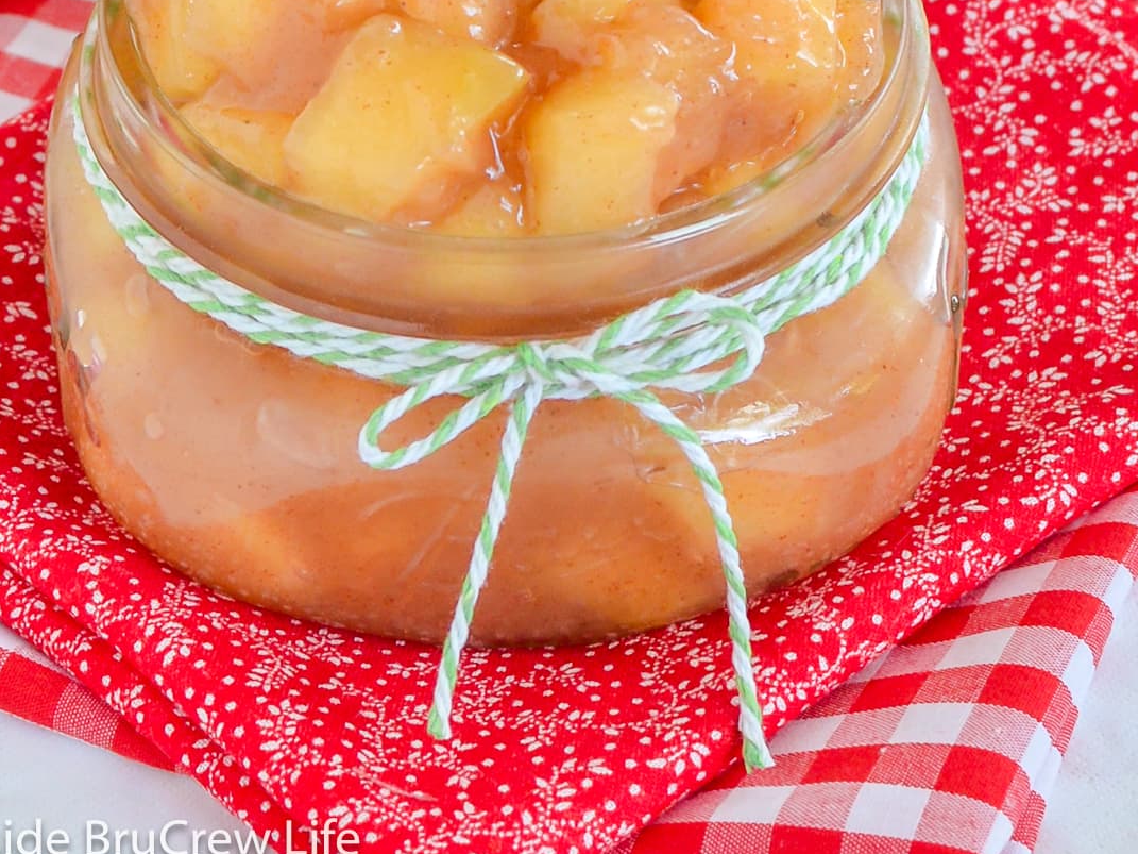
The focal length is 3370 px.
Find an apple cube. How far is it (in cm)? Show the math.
Pixel: (401, 122)
Edges: (294, 189), (505, 56)
Apparent size = √((505 − 294)² + (189 − 56)²) = 249 px
Actual size ≈ 2.2 cm
Depth = focal length × actual size / apparent size = 3370 × 2.2 / 249 = 29.8 cm
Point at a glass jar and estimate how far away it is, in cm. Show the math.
Pixel: (586, 463)
Edges: (62, 370), (955, 370)
Apparent size = 955 − 62 = 893 px
Actual size ≈ 8.3 cm
Depth = focal length × actual size / apparent size = 3370 × 8.3 / 893 = 31.3 cm
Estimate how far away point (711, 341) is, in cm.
30.5
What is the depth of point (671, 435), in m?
0.303
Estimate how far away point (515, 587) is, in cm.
31.3
